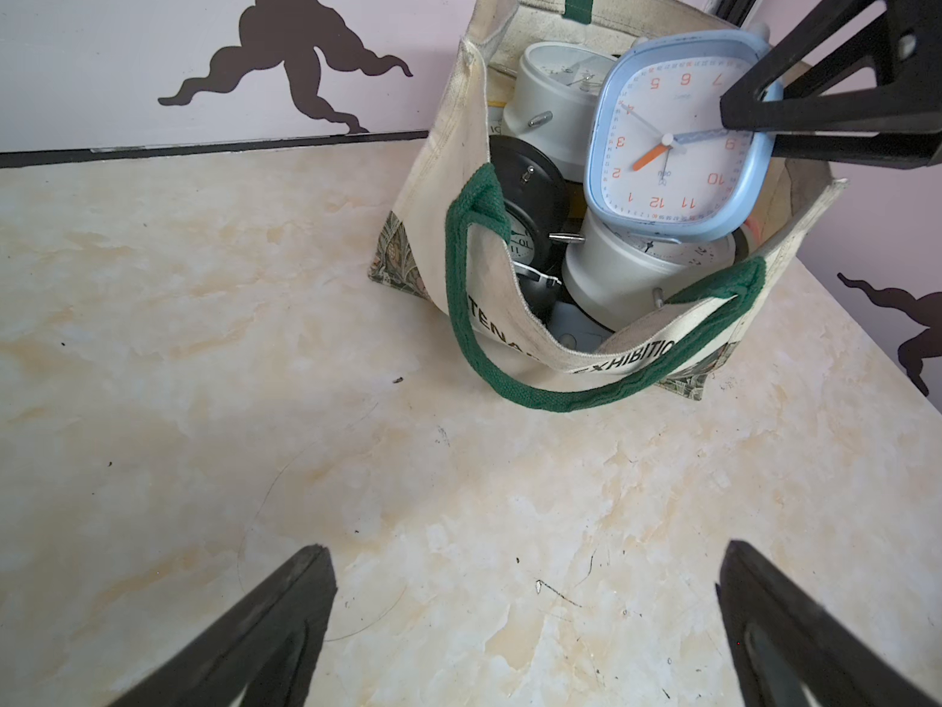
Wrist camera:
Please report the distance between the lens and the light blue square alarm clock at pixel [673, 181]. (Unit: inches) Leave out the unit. 8.5
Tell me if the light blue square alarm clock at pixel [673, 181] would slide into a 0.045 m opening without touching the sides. no
